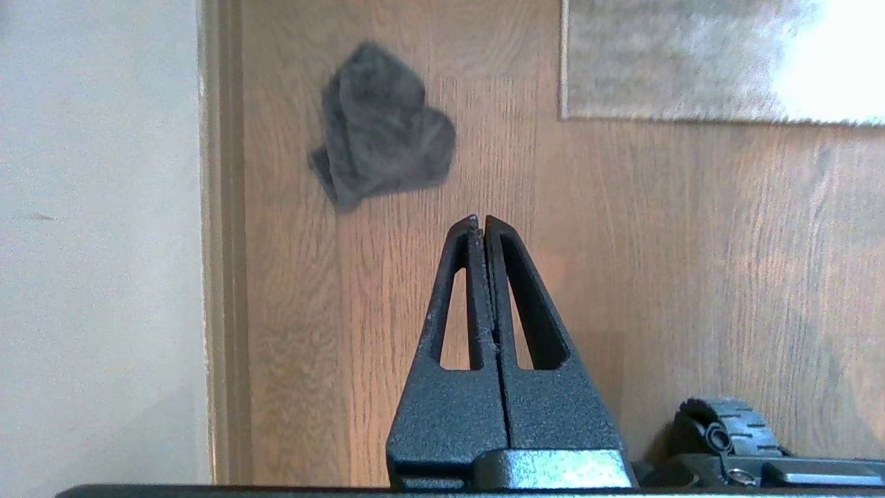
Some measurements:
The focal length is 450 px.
**Question:** how wide the small dark grey fluffy cloth is? In cm, please. Round it.
**Answer:** 17

**Question:** Report the depth value at the small dark grey fluffy cloth. In cm, please. Round it.
**Answer:** 57

